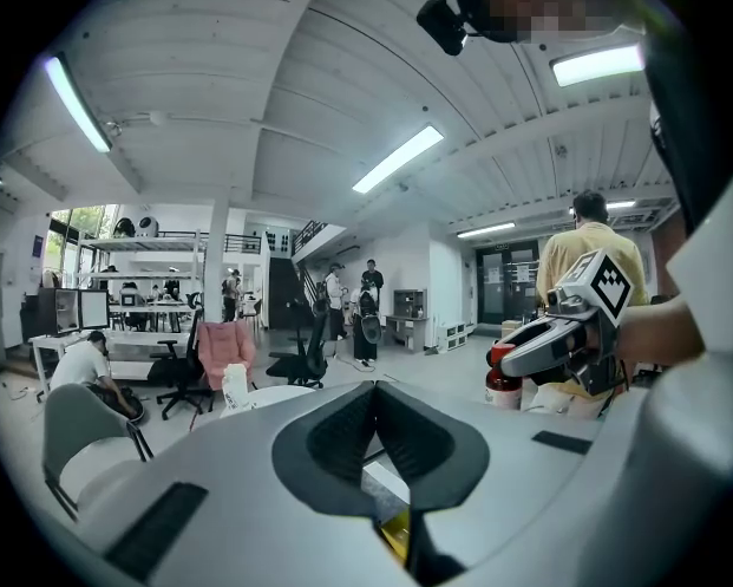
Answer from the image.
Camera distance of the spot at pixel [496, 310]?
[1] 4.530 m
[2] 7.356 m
[1]
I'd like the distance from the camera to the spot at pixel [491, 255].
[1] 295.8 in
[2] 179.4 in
[2]
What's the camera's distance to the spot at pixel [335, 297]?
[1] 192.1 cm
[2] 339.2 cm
[2]
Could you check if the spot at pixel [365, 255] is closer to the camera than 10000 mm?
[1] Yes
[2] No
[1]
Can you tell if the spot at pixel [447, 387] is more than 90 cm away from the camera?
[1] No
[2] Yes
[2]
